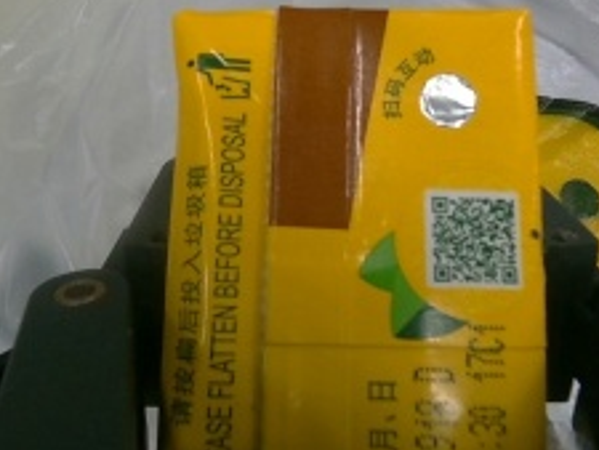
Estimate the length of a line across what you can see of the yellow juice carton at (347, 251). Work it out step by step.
Physical size: about 4.6 cm
Edge pixels: (169, 251), (539, 251)
Size in pixels = 539 - 169 = 370 px
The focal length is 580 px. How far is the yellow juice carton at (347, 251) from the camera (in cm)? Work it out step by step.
Distance from the camera = focal length * physical size / size in pixels = 580 * 4.6 / 370 = 7.2 cm
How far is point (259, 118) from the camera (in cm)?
7.5
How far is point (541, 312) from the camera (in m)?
0.070
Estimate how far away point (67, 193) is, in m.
0.170
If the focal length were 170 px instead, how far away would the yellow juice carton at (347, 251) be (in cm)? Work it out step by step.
Distance from the camera = focal length * physical size / size in pixels = 170 * 4.6 / 370 = 2.1 cm
